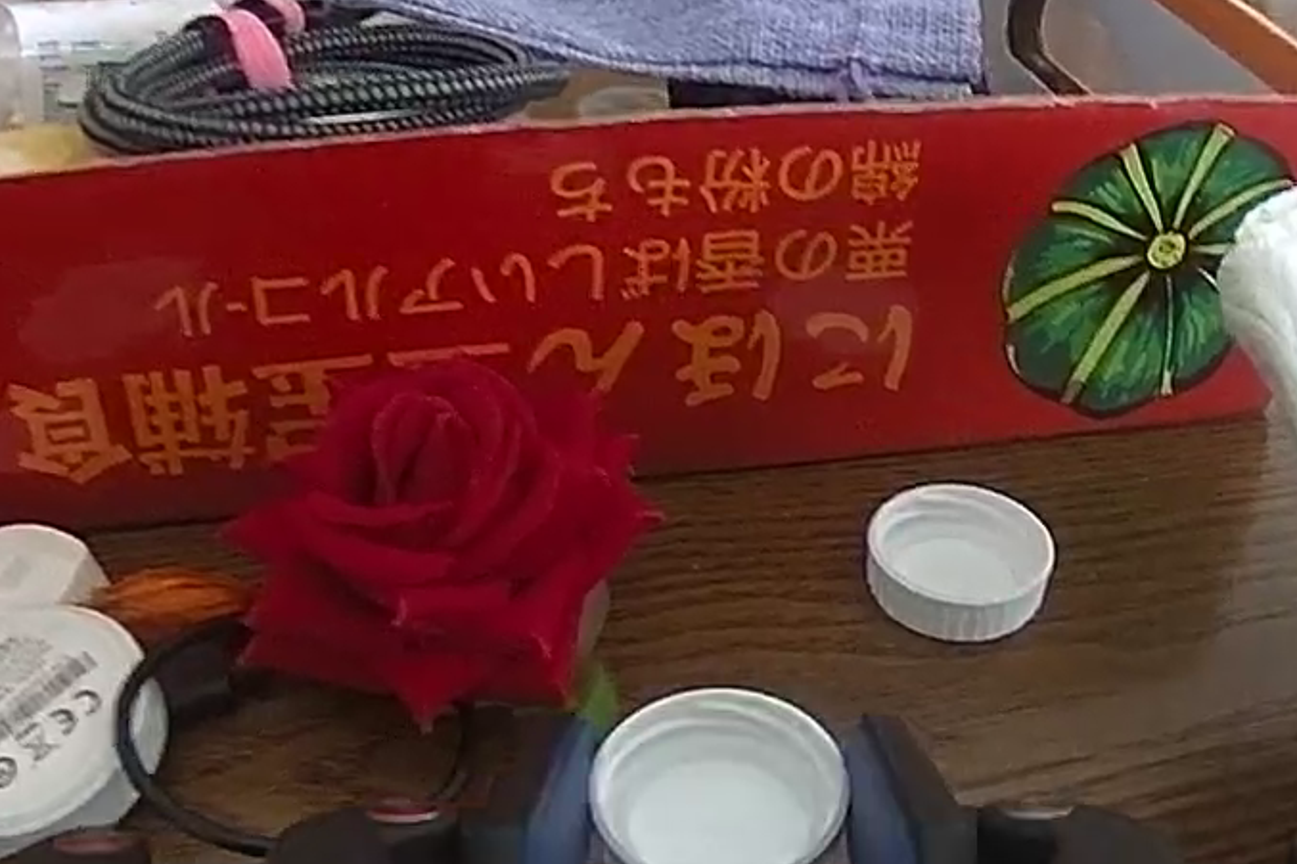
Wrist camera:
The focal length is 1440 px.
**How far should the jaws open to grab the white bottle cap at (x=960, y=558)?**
3.0cm

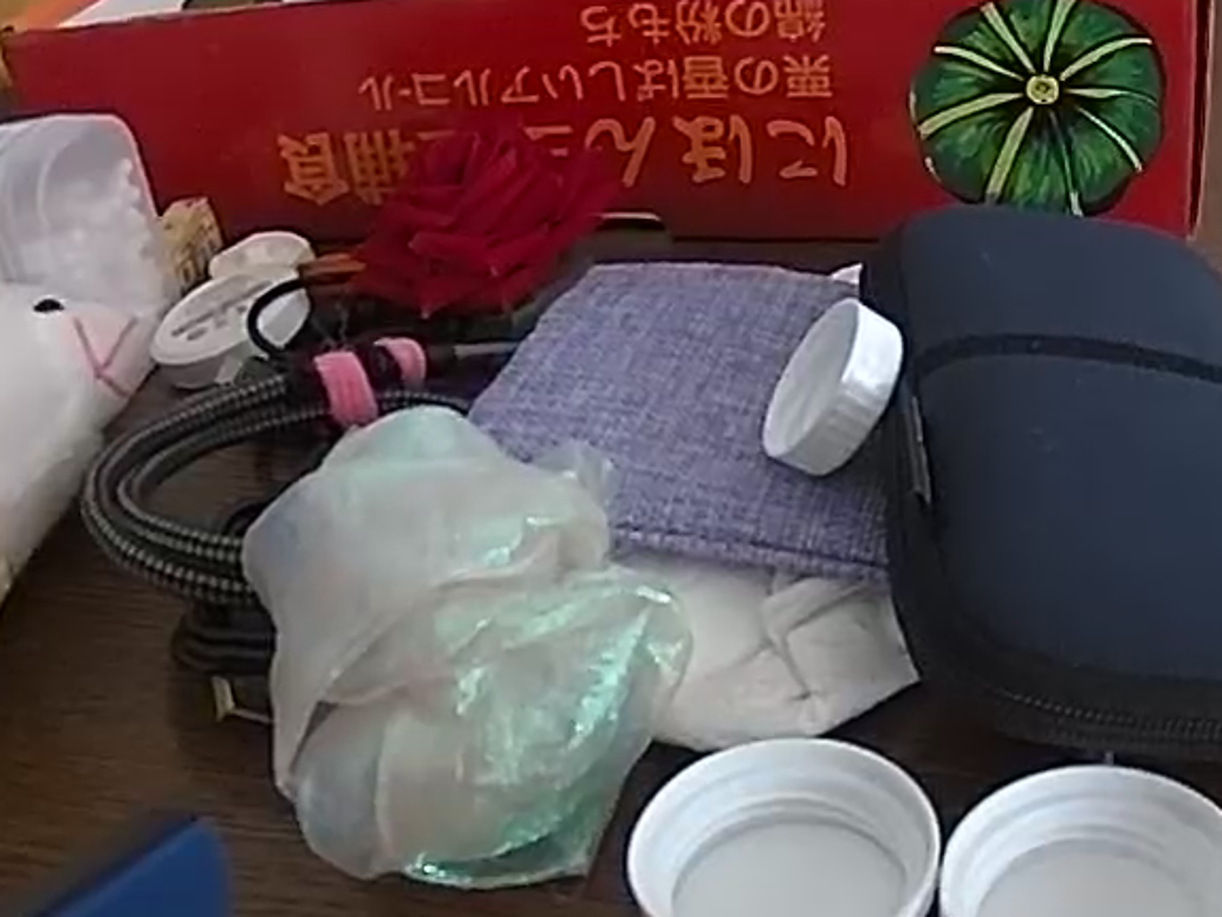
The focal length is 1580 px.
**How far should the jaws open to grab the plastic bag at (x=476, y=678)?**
5.8cm

